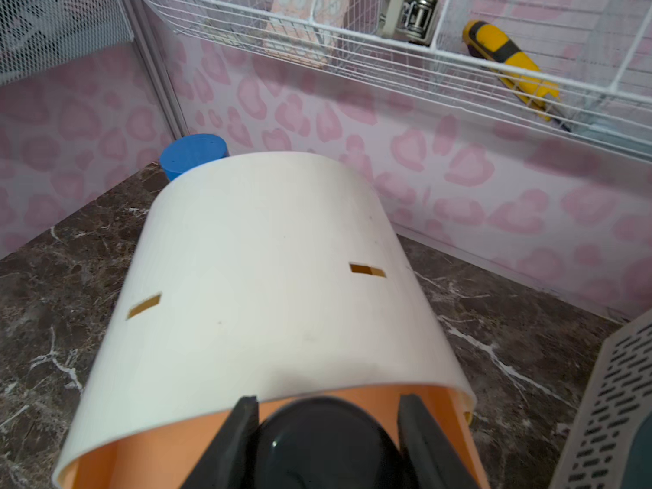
- larger camera distance the white arch-topped cabinet at (269, 275) or the surface at (136, 133): the surface at (136, 133)
- the surface at (3, 162) distance from lens: 477 mm
- farther target (the surface at (95, 138), the surface at (643, 233)): the surface at (95, 138)
- the surface at (102, 238) depth value: 504 mm
- est. distance the white arch-topped cabinet at (269, 275) to the surface at (534, 161): 389 mm
